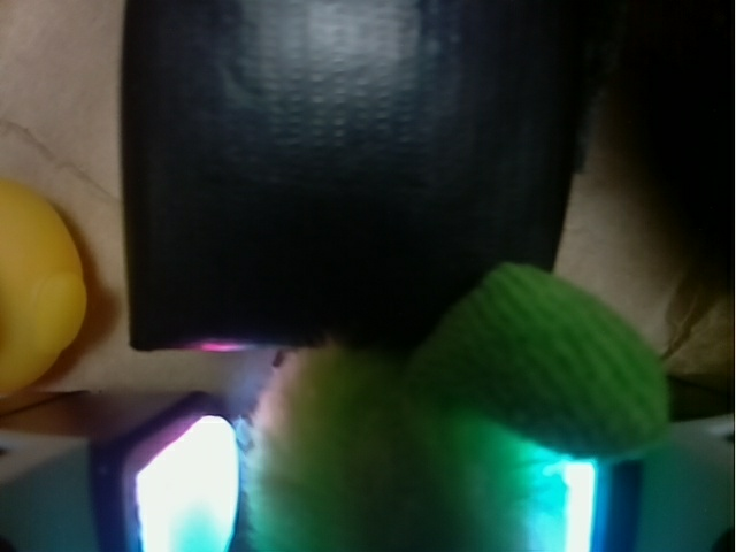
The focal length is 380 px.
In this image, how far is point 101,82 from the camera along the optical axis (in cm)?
5.9

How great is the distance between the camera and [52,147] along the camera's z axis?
0.201ft

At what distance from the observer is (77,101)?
6.0cm

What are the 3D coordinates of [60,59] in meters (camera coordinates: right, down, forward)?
(-0.049, -0.037, 0.058)

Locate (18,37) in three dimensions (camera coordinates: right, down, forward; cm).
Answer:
(-5.7, -4.2, 5.6)

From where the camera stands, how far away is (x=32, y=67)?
5.8 centimetres

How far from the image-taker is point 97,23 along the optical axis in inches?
2.25

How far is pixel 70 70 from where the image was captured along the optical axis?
0.192 feet

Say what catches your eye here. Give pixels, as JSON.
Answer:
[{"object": "black taped block", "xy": [344, 173]}, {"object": "green animal", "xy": [460, 426]}]

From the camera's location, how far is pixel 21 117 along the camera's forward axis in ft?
0.196

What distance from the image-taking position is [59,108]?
0.060 m
